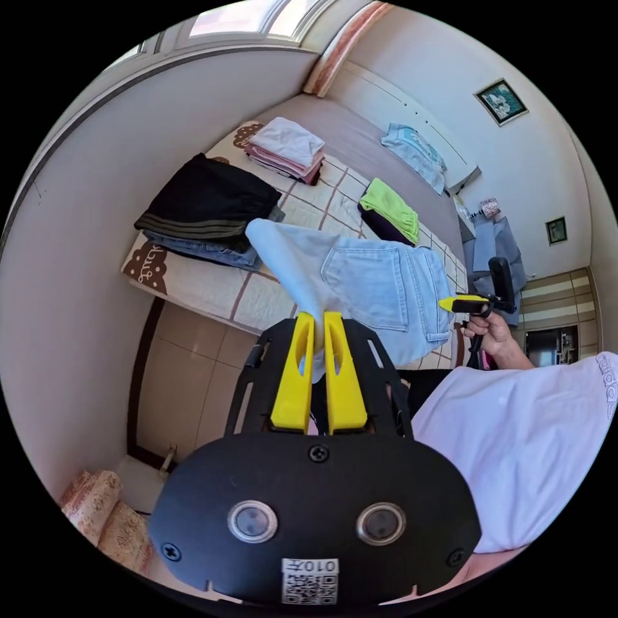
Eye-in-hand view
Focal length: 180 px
camera range to the spot at (433, 233) (metres): 1.078
the spot at (247, 270) z distance from camera (metres): 0.546
front-most of the spot at (175, 239), the spot at (308, 210): spot at (175, 239)
